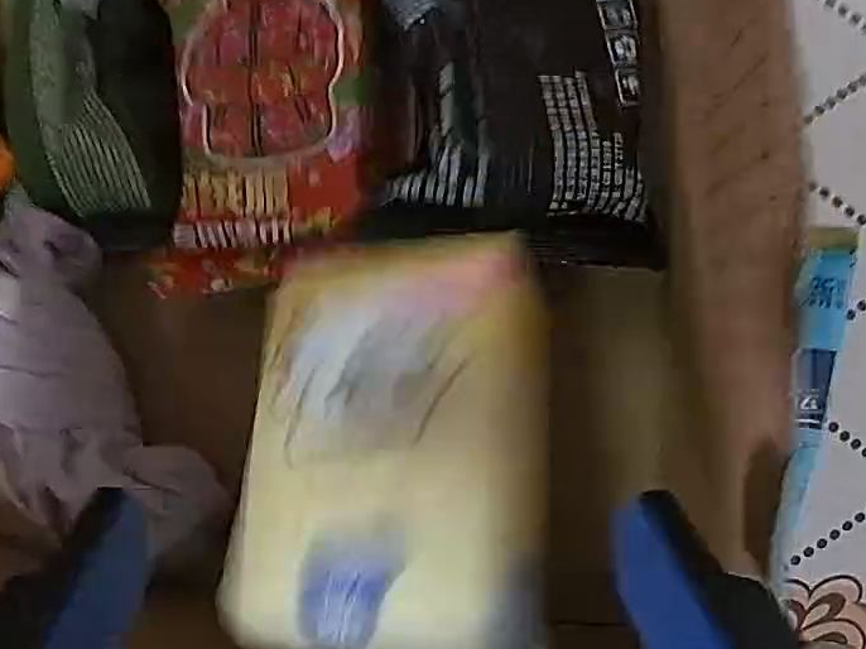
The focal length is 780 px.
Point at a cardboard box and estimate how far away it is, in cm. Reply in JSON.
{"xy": [715, 72], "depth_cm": 13.9}
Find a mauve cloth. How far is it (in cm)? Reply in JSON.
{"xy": [46, 375], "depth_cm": 21.4}
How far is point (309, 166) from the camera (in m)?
0.201
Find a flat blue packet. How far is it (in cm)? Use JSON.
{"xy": [822, 350], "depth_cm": 17.7}
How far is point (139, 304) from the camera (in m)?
0.245
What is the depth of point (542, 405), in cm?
18.5
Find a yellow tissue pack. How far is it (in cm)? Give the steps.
Pixel: (399, 451)
Edge pixels: (247, 454), (546, 458)
Size in the image = √((546 − 247)² + (458 − 454)²) = 299 px
Real size ≈ 7.2 cm
Distance from the camera = focal length × real size / size in the image = 780 × 7.2 / 299 = 18.8 cm
